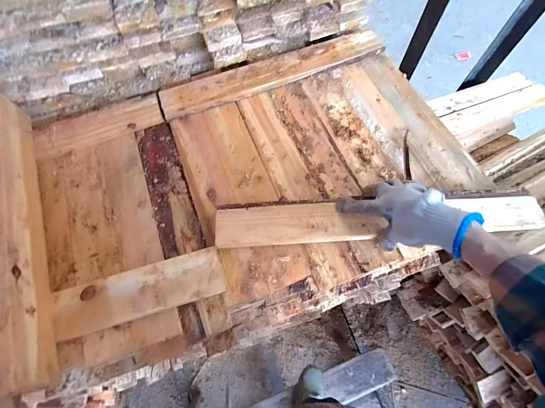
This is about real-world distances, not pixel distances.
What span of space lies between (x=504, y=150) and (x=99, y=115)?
1.229m

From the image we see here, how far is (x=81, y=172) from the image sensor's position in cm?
53.2

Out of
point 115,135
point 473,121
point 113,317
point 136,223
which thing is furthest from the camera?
point 473,121

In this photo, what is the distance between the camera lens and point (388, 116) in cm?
55.7

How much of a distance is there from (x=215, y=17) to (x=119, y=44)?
18.9 cm

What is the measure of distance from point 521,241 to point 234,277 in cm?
77.9

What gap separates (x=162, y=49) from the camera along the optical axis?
566 mm

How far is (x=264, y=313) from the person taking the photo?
562 mm

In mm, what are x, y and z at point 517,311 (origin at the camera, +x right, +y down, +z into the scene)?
(247, 108, 278)

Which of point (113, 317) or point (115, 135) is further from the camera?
point (115, 135)

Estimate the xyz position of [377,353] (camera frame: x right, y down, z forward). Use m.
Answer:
(0.418, 0.598, 1.106)

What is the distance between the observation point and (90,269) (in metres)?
0.460

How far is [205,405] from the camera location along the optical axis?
1.364 m

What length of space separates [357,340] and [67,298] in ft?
4.583

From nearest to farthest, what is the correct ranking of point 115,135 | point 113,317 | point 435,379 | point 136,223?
1. point 113,317
2. point 136,223
3. point 115,135
4. point 435,379

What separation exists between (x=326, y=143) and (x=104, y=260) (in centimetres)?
44.6

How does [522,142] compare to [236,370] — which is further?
[236,370]

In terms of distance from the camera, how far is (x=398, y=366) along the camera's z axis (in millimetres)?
1483

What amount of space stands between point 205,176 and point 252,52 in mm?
337

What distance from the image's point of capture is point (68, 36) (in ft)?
1.567

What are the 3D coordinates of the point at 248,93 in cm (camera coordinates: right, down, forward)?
(-5.0, -23.4, 58.4)

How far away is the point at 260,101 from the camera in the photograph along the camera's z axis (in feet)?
1.924
